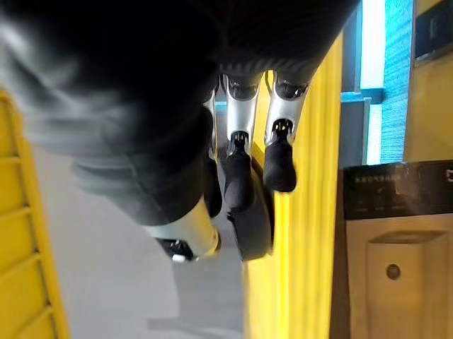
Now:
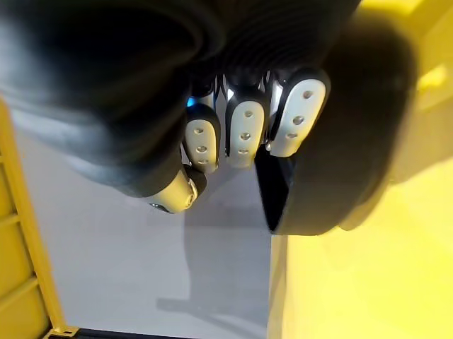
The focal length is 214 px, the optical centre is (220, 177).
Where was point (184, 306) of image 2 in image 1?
[171, 323]
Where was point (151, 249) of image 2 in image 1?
[142, 274]
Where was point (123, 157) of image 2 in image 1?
on the gripper
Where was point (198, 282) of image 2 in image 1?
[183, 300]
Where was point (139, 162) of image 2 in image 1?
on the gripper
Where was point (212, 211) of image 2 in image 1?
hidden
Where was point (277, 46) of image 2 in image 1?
on the gripper
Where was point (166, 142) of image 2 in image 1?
on the gripper
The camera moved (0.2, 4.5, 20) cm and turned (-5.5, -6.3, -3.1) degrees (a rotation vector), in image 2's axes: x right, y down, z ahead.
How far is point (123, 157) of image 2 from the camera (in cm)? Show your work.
Match in image 1: it moves with the camera, so can't triangulate
Depth by eye: about 5.8 cm
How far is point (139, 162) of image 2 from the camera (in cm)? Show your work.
Match in image 1: it moves with the camera, so can't triangulate
Depth by eye: about 6.2 cm
